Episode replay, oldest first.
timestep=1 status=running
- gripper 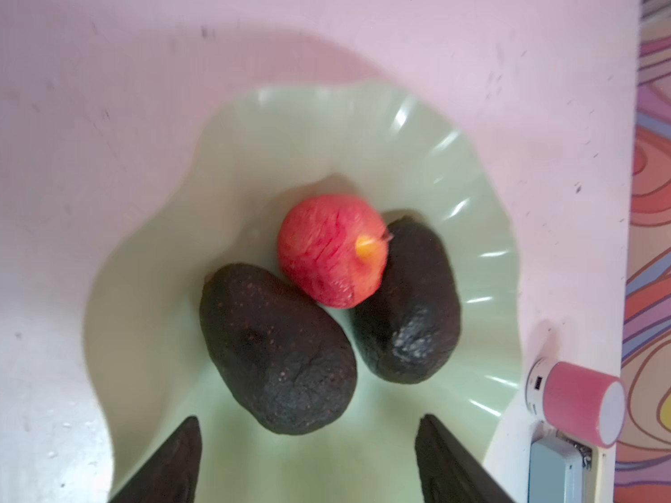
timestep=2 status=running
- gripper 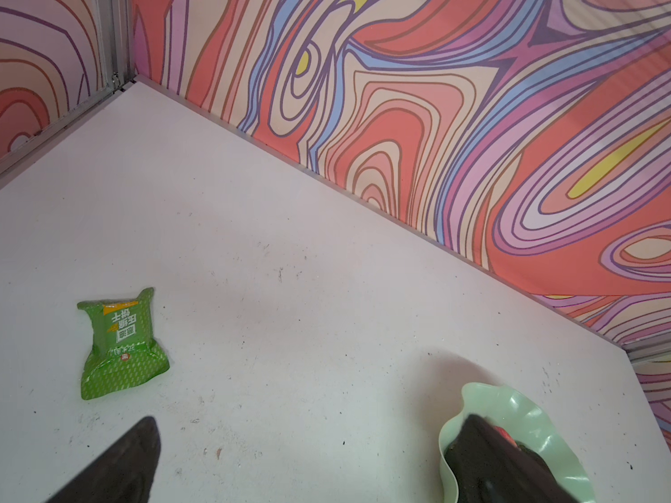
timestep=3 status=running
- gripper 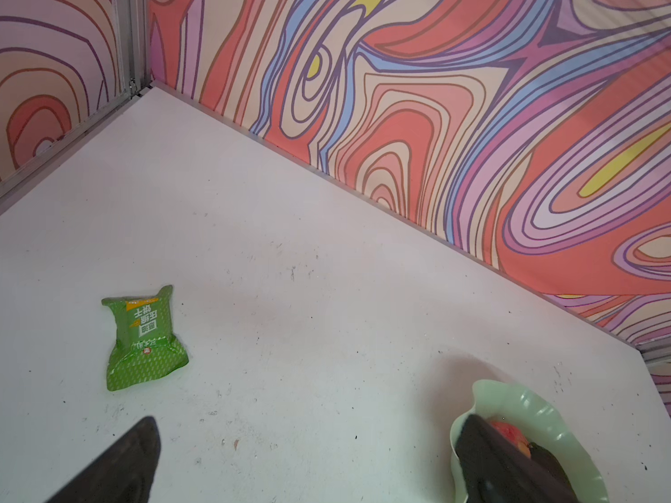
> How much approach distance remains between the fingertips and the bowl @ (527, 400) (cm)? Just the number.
20.7
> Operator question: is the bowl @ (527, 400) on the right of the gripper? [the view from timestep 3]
yes
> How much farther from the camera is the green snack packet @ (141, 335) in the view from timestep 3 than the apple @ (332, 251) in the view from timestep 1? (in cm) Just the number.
14.5
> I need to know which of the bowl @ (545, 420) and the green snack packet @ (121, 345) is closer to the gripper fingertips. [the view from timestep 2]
green snack packet
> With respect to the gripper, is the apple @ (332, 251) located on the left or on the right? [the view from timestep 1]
right
